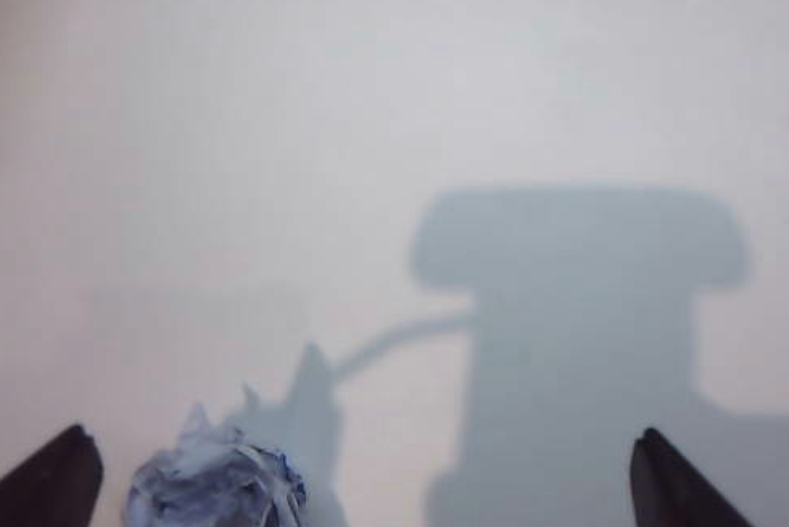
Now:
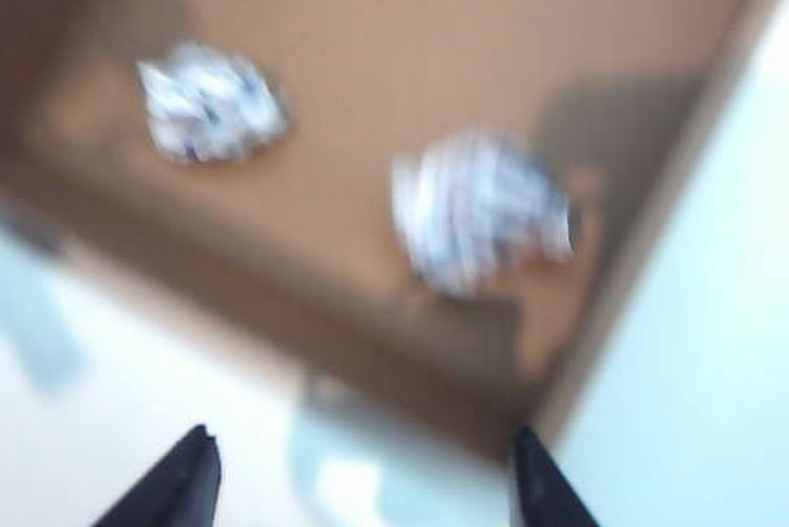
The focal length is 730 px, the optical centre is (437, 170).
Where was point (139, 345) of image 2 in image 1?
out of view
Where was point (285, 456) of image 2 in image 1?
out of view
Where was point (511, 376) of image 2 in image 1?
out of view
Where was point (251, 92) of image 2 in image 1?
out of view
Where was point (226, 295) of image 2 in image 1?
out of view
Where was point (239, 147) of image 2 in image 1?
out of view
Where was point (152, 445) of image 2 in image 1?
out of view
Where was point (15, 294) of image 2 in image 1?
out of view
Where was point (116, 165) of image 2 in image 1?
out of view
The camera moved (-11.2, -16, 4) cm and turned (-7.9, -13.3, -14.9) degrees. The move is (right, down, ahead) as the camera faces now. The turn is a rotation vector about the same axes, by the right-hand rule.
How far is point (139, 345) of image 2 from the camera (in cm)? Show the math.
Match in image 1: out of view, so can't triangulate
Depth ≈ 22.8 cm
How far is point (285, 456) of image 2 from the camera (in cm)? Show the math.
Match in image 1: out of view, so can't triangulate
Depth ≈ 21.2 cm
